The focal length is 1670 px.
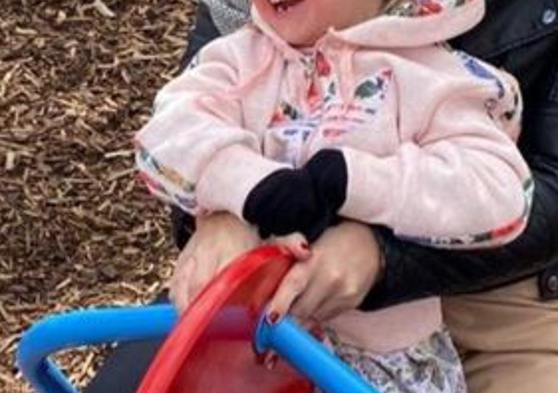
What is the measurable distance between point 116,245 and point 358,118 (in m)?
1.57

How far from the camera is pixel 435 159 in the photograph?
6.83 ft

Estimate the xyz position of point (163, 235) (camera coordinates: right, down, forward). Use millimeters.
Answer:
(-252, 85, 3652)

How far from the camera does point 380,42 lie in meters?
2.16

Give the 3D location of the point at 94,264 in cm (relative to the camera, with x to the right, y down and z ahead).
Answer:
(-40, 15, 357)

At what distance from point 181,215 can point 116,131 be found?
1.55 meters

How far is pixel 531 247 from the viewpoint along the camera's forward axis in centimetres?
229

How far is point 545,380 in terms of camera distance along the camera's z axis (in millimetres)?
2506

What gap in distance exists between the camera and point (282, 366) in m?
2.04

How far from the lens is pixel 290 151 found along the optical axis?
2196mm

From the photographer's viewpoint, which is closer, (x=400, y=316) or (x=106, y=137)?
(x=400, y=316)

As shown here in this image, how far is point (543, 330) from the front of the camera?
256 cm

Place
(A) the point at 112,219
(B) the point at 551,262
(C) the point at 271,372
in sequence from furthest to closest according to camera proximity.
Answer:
(A) the point at 112,219 → (B) the point at 551,262 → (C) the point at 271,372

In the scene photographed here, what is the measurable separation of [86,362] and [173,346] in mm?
1672

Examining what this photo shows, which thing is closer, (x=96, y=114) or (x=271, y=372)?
(x=271, y=372)

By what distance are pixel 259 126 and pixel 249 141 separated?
8cm

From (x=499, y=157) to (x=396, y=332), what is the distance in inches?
12.9

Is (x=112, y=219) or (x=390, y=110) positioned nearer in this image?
(x=390, y=110)

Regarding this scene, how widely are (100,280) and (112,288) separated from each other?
0.04m

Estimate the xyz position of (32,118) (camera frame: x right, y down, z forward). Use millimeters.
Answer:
(-587, -187, 3978)

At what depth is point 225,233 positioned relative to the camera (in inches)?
84.2

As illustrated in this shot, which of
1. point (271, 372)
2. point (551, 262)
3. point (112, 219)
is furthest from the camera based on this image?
point (112, 219)

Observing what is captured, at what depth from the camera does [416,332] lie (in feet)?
7.65
